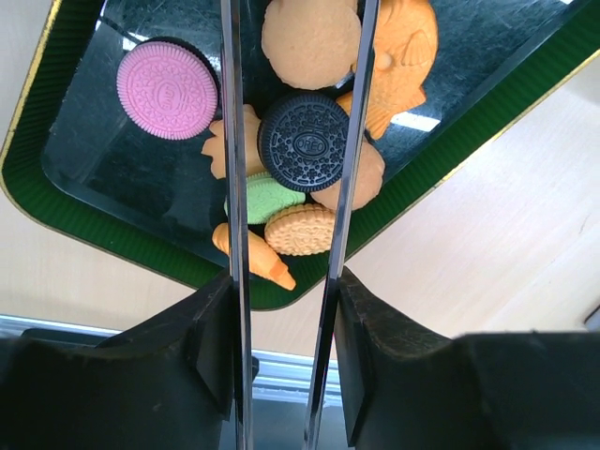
<question>Give the depth of pixel (418, 147) relative to the camera.
[a] 20.4 centimeters
[b] 11.1 centimeters</question>
<answer>a</answer>
<question>depth from camera for pixel (144, 266)
[a] 22.2 centimeters
[b] 36.4 centimeters</question>
<answer>a</answer>
<question>At what distance from the camera does pixel (418, 217) appear?
[a] 24.3 centimeters
[b] 14.6 centimeters</question>
<answer>a</answer>
<question>Could you tell me how far apart pixel (60, 308) and pixel (142, 182) really are?
[a] 29.8 centimeters
[b] 42.2 centimeters
[c] 14.9 centimeters
[d] 21.1 centimeters</question>
<answer>c</answer>
<question>the depth at pixel (84, 36)?
[a] 15.5 centimeters
[b] 9.3 centimeters</question>
<answer>a</answer>
